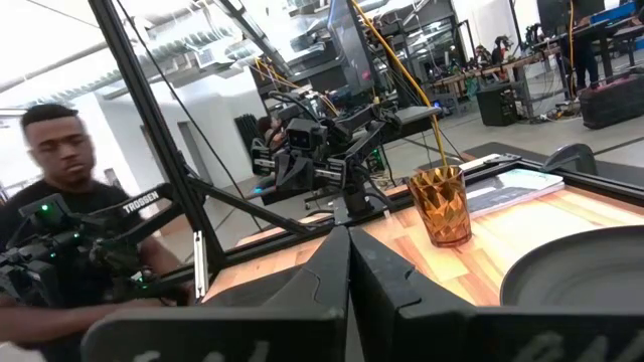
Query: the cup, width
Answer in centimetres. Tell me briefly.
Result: 7.2 centimeters
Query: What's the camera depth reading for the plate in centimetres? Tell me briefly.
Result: I'd estimate 35.7 centimeters.
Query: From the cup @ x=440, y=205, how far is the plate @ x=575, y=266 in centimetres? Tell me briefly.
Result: Around 18.3 centimeters, point to point.
